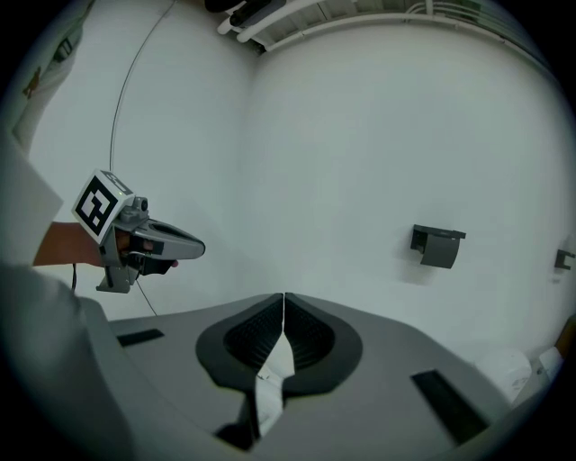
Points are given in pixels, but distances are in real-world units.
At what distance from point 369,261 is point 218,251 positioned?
898 mm

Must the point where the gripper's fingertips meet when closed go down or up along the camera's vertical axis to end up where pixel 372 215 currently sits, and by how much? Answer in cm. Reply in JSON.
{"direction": "up", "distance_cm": 10.3}

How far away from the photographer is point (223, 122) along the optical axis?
74.7 cm

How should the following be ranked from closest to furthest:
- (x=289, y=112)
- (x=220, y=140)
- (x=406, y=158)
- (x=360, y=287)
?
(x=406, y=158) < (x=360, y=287) < (x=289, y=112) < (x=220, y=140)

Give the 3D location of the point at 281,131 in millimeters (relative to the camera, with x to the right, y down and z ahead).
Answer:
(-31, -582, 717)

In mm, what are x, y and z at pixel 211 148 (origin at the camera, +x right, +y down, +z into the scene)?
(-473, -507, 729)

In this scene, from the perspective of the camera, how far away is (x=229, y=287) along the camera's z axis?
3.212ft

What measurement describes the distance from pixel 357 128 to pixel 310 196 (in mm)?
394

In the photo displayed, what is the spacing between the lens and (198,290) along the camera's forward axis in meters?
0.757

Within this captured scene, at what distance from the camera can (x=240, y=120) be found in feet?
2.798

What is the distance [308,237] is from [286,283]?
314 millimetres

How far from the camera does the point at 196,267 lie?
0.746 metres

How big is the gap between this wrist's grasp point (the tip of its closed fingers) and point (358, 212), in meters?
0.544

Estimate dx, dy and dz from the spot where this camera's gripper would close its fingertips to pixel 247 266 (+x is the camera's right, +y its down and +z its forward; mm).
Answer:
(-281, 235, 847)

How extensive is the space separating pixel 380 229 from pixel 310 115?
671mm

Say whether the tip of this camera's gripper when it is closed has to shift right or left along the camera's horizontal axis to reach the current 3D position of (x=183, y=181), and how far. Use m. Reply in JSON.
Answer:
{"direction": "left", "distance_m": 0.565}

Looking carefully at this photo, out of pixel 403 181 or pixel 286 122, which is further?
pixel 286 122

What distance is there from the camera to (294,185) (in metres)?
0.697

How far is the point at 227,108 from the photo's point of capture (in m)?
0.736

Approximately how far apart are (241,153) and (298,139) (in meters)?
0.480

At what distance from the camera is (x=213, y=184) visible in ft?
2.592

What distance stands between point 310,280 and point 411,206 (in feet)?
1.892

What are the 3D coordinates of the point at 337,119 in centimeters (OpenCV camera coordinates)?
(25.1, -52.8, 53.5)

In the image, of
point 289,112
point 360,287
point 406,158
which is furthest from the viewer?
point 289,112

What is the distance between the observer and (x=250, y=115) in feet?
2.798

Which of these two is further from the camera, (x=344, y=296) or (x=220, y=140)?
(x=220, y=140)

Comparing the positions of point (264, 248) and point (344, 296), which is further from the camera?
point (264, 248)
